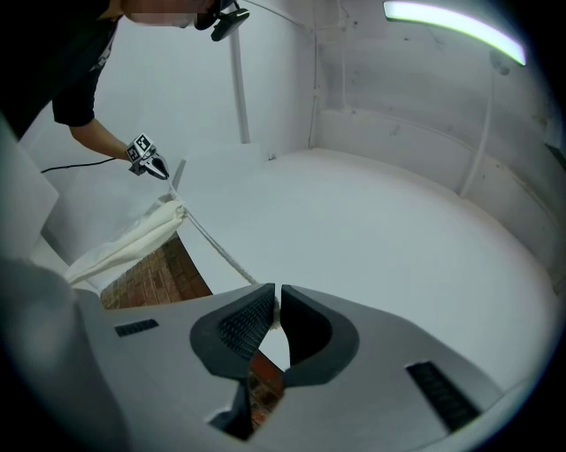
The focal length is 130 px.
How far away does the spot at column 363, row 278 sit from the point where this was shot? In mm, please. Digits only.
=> 310
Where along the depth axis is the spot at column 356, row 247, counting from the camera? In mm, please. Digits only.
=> 392
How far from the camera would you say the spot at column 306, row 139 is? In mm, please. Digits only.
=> 1433
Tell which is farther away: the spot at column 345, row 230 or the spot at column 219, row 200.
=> spot at column 219, row 200
